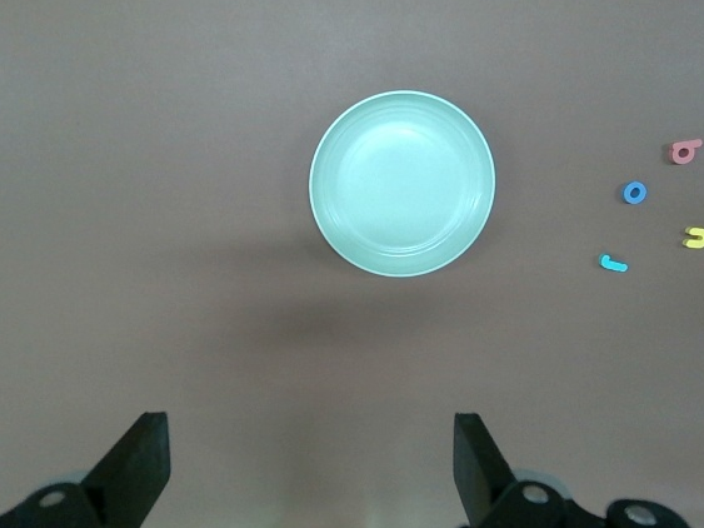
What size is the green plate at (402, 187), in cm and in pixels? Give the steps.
Physical span ≈ 19.5 cm
Opposite edges: (402, 91), (402, 275)
Apparent span = 275 - 91 = 184 px
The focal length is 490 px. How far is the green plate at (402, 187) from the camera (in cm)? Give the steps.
Depth = focal length * physical span / apparent span = 490 * 19.5 / 184 = 51.9 cm
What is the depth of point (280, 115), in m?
0.522
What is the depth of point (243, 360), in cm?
58.2
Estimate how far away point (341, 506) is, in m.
0.631
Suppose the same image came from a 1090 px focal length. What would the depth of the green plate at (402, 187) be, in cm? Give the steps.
Depth = focal length * physical span / apparent span = 1090 * 19.5 / 184 = 115.5 cm
